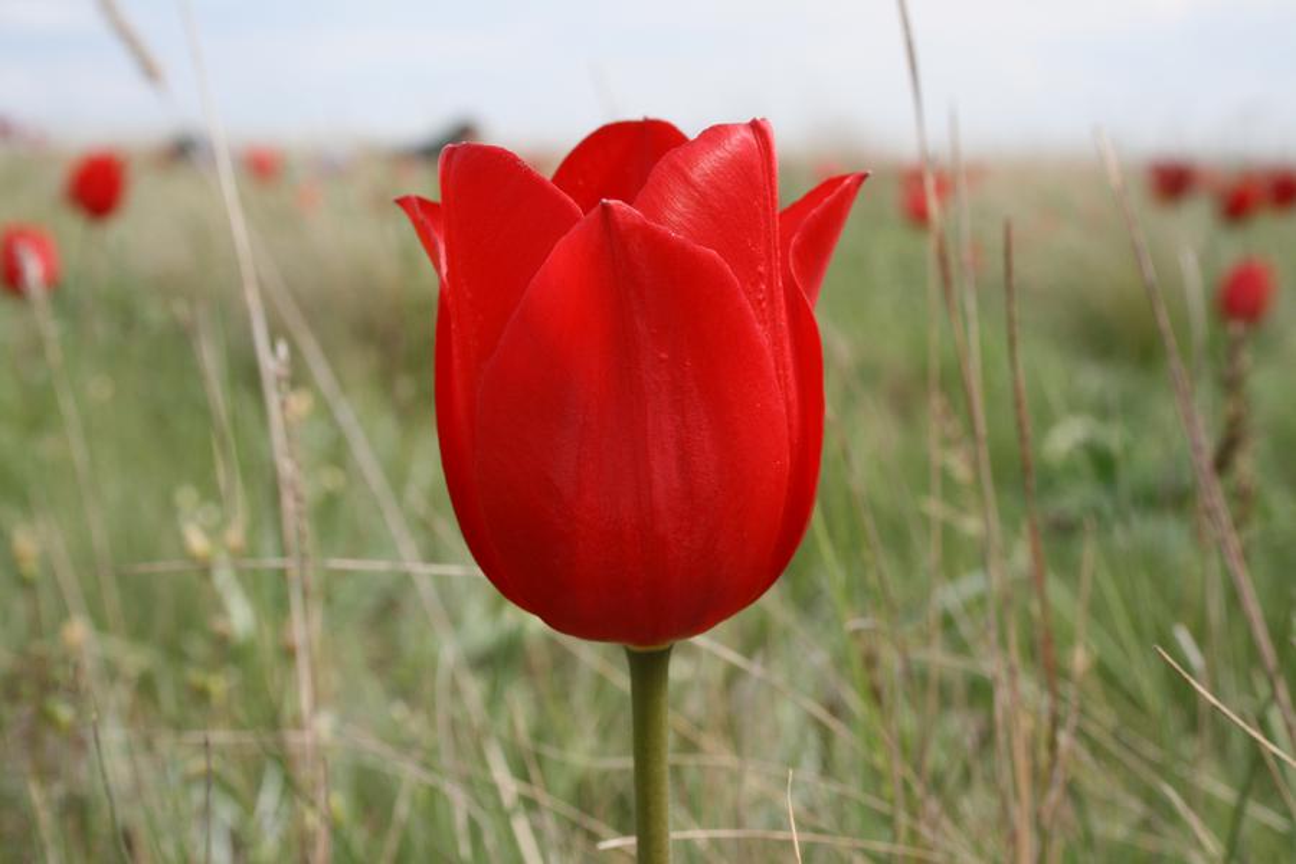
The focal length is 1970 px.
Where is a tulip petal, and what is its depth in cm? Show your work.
Pixel: (483, 291)
Edges: (496, 149), (500, 589)
Apparent span = sqrt((500 - 496)^2 + (589 - 149)^2) = 440 px
Actual span ≈ 5.2 cm
Depth = focal length * actual span / apparent span = 1970 * 5.2 / 440 = 23.3 cm
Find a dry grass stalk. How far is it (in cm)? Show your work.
Pixel: (1030, 498)
Edges: (1004, 226), (1051, 771)
Apparent span = sqrt((1051 - 1004)^2 + (771 - 226)^2) = 547 px
Actual span ≈ 8.5 cm
Depth = focal length * actual span / apparent span = 1970 * 8.5 / 547 = 30.6 cm
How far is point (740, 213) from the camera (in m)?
0.23
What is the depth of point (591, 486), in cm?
22.4
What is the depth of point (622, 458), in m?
0.22
